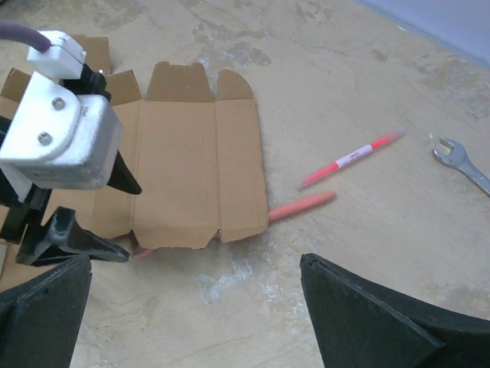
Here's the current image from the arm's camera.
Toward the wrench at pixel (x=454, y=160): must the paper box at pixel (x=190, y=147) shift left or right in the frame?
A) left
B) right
B)
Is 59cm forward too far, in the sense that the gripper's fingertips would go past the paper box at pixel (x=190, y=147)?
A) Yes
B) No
A)
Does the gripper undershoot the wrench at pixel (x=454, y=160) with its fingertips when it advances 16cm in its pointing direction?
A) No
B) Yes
B)
